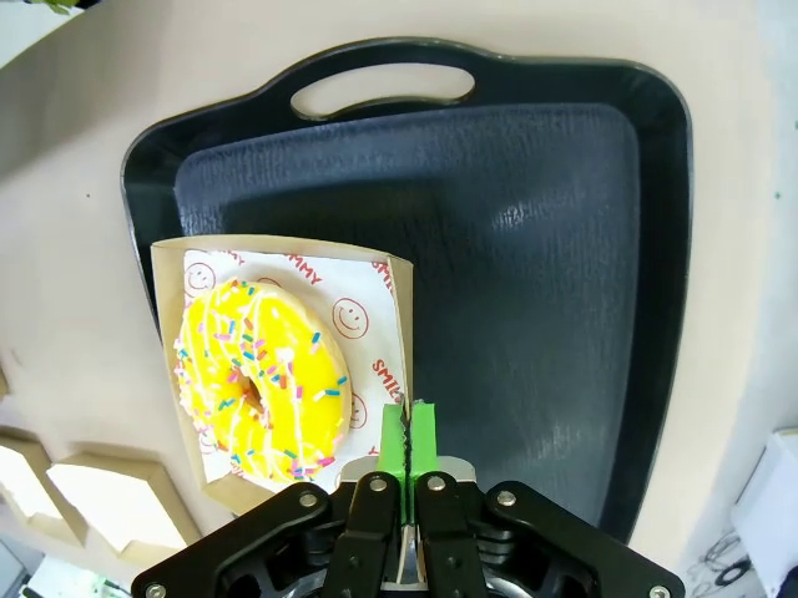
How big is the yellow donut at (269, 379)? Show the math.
True size ~ 8.2 cm
Opposite edges: (190, 305), (335, 450)
Apparent size = sqrt((335 - 190)**2 + (450 - 305)**2) = 205 px
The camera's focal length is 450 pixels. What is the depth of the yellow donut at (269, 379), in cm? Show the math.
Depth = focal length * true size / apparent size = 450 * 8.2 / 205 = 18.0 cm
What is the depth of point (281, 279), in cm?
16.3
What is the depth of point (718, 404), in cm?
25.3
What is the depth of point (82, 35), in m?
0.196
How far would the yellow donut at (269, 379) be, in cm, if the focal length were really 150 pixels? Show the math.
Depth = focal length * true size / apparent size = 150 * 8.2 / 205 = 6.0 cm
